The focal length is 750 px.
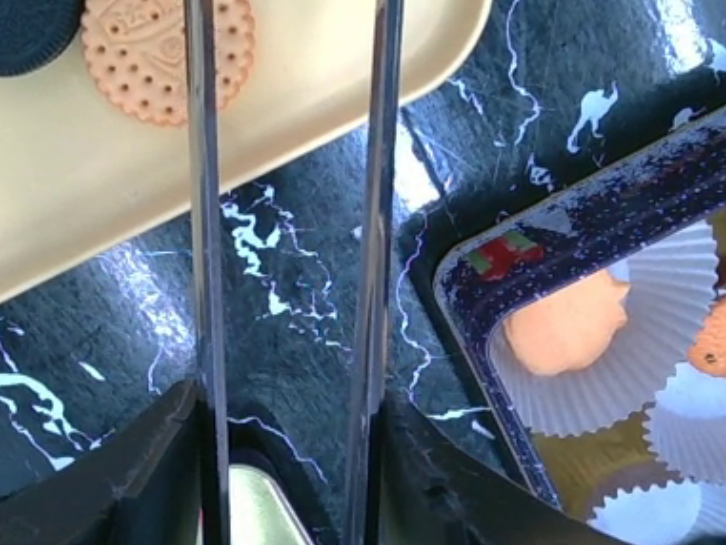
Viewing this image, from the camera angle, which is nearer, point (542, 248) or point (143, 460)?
point (143, 460)

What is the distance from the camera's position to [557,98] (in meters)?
0.238

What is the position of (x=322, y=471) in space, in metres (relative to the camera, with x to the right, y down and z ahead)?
(-0.015, 0.073, 0.270)

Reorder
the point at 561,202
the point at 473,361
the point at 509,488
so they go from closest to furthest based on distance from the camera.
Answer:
the point at 509,488, the point at 473,361, the point at 561,202

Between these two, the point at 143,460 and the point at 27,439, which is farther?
the point at 27,439

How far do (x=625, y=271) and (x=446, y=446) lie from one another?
15.5 cm

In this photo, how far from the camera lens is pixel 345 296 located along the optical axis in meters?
0.249

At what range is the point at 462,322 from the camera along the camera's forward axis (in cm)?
21.7

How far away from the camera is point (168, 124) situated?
212 millimetres

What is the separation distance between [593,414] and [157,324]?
0.144m

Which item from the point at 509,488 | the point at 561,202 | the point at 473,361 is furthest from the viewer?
the point at 561,202

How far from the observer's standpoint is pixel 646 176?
228 mm

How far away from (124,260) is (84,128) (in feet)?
0.142

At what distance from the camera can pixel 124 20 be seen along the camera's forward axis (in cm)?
19.9

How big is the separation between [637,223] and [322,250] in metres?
0.094

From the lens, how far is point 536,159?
24.4 centimetres

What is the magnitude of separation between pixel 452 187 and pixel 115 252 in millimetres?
110

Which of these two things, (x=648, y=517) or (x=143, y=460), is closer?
(x=143, y=460)

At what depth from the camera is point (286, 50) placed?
21.9cm

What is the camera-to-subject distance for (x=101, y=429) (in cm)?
25.2

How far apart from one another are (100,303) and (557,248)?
0.144 metres

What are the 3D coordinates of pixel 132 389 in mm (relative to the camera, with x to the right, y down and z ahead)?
(-80, 40, 249)

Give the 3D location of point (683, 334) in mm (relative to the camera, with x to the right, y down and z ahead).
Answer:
(97, 19, 233)
